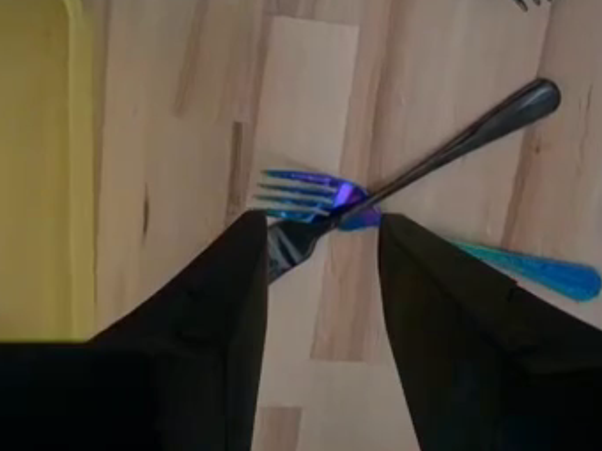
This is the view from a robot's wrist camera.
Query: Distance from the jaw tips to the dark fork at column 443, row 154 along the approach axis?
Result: around 169 mm
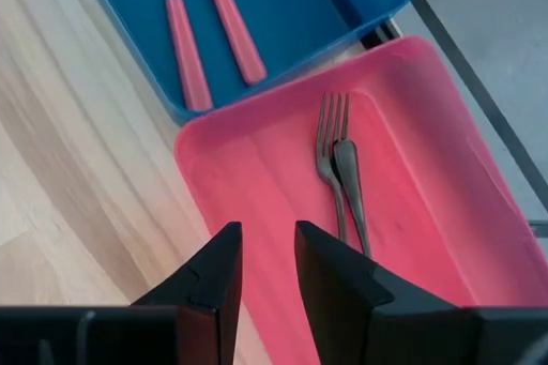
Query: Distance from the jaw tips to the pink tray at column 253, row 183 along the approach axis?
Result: around 147 mm
